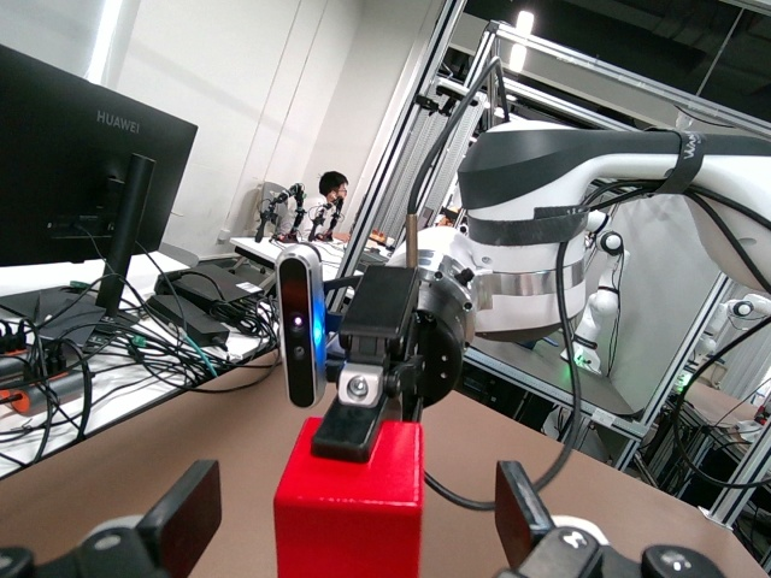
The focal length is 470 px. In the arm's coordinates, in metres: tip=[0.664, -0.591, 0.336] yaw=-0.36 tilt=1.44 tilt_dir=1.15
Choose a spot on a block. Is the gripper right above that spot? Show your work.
Block: pixel (349, 512)
Where the gripper would land: (339, 517)
Error right in the picture ≈ 0.004 m
Error up in the picture ≈ 0.001 m
Picture right, in the arm's axes = (cos(yaw), sin(yaw)) = (cos(-0.36), sin(-0.36)) = (0.936, -0.352)
Picture up, in the arm's axes = (-sin(yaw), cos(yaw)) = (0.352, 0.936)
Move = error right · picture right + error up · picture up = 0.004 · (0.936, -0.352) + 0.001 · (0.352, 0.936) = (0.004, 0.000) m
New position = tip + move = (0.664, -0.591) + (0.004, 0.000) = (0.668, -0.591) m
Length of the move = √(0.004² + 0.000²) = 0.004 m
Lined up (within 0.02 m)? 0.004 < 0.02, so yes
